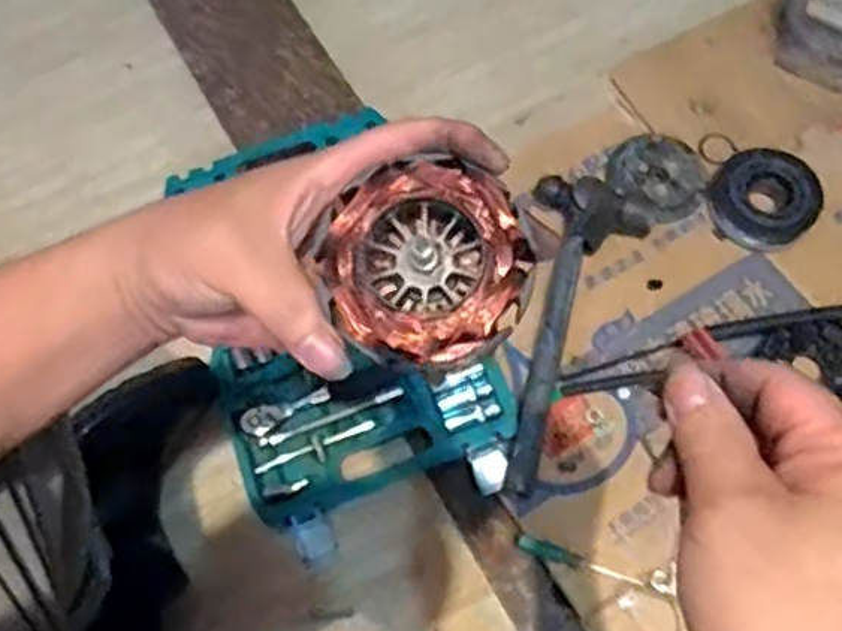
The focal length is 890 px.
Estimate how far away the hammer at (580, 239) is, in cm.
83.3
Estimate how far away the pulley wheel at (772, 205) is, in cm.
90.0
